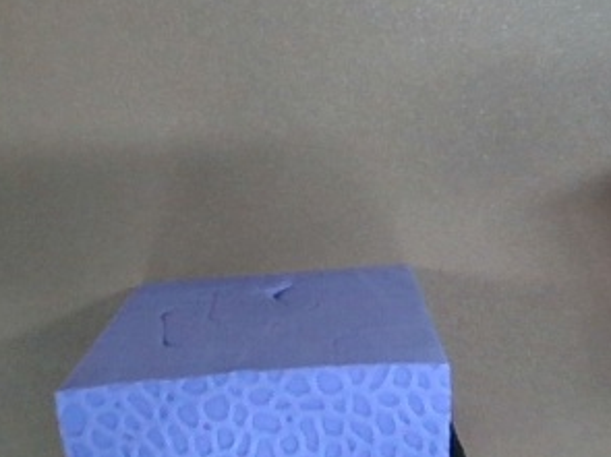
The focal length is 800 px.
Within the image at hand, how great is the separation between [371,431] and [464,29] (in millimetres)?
89

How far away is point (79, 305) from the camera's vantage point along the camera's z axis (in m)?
0.183

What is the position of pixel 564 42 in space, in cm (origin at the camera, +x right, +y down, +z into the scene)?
(5.6, -4.0, 16.9)

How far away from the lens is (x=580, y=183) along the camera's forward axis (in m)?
0.175

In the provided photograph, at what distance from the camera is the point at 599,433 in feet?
0.618

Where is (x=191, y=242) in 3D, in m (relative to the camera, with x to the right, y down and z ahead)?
(-0.025, 0.003, 0.180)

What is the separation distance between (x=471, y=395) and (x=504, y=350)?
13 millimetres

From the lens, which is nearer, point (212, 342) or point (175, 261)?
point (212, 342)

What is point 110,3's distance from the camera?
0.552ft

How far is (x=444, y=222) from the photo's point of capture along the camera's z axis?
0.583 feet

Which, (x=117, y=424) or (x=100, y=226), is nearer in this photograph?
(x=117, y=424)

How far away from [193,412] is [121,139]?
0.074 meters

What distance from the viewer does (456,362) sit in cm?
18.5

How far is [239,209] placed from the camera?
17.8 cm

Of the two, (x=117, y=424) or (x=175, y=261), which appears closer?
(x=117, y=424)

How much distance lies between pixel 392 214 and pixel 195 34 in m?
0.058

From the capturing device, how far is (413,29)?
0.169 m

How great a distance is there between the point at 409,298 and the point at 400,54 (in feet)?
0.174

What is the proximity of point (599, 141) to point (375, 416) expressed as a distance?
8.8cm

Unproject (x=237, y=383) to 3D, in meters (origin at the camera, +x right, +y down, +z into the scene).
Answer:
(-0.010, 0.023, 0.122)

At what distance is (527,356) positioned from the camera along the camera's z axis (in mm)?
184
